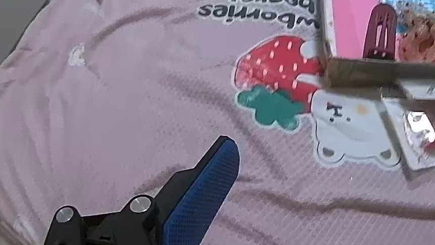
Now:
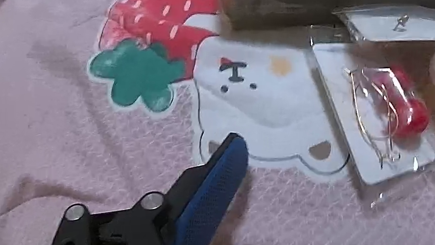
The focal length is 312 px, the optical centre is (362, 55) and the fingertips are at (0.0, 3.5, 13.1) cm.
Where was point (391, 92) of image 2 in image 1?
[424, 126]
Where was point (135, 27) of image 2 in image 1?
[264, 78]
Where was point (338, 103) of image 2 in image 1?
[397, 130]
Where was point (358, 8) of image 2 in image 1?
[406, 79]
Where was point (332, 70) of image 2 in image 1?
[393, 113]
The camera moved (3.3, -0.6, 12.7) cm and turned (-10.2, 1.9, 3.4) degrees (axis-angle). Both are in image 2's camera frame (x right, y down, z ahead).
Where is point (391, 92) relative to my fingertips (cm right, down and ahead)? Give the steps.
Match in image 1: (424, 126)
Lens distortion: too large to triangulate
Depth ≈ 13.8 cm
Right of the camera = (x - centre x) · depth / focal length = (391 - 362) · 13.8 / 312 = 1.3 cm
Down from the camera = (y - centre y) · depth / focal length = (92 - 55) · 13.8 / 312 = 1.6 cm
From the fingertips = (right, down, depth) - fingertips = (1.3, 1.6, 13.8) - (0.0, 3.5, 13.1) = (1.3, -1.9, 0.7) cm
Between the fingers? maybe
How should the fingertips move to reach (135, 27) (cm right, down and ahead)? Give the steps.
Match in image 1: (264, 78)
Lens distortion: too large to triangulate
Depth ≈ 14.8 cm
Right of the camera ≈ -13.5 cm
Down from the camera ≈ -1.6 cm
From the fingertips = (right, down, depth) - fingertips = (-13.5, -1.6, 14.8) - (0.0, 3.5, 13.1) = (-13.5, -5.1, 1.7) cm
Between the fingers? no
